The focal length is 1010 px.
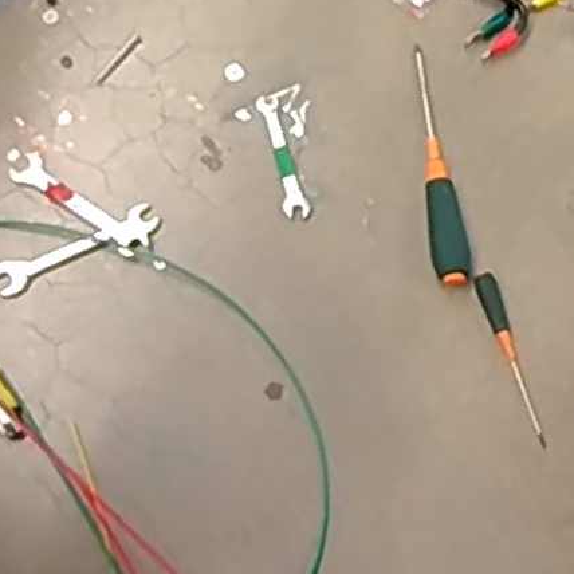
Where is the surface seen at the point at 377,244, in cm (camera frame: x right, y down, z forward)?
(7.8, -3.6, 86.0)

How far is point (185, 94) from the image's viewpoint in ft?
3.005

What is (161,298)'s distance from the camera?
0.862 m

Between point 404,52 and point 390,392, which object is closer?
point 390,392

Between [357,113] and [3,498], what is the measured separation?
0.443 metres

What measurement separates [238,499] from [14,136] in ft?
1.247

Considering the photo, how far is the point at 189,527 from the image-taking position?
81.3 cm

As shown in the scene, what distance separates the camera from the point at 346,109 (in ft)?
2.973

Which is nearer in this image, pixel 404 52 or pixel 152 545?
pixel 152 545

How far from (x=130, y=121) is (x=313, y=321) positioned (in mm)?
250

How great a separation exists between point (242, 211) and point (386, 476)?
10.14 inches

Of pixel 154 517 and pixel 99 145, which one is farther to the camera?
pixel 99 145

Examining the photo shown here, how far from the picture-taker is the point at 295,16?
0.936m

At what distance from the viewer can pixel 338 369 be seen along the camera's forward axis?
2.735 feet

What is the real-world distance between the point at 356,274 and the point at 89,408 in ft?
0.814

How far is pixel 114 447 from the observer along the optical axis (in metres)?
0.833

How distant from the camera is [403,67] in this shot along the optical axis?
2.995 feet

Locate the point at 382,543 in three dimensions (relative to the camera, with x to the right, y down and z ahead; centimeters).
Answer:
(7.6, 20.3, 80.0)

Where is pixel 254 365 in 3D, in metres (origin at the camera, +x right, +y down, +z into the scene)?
(-0.027, 0.065, 0.845)

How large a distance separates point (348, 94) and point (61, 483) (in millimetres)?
418

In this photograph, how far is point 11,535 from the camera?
80.9cm
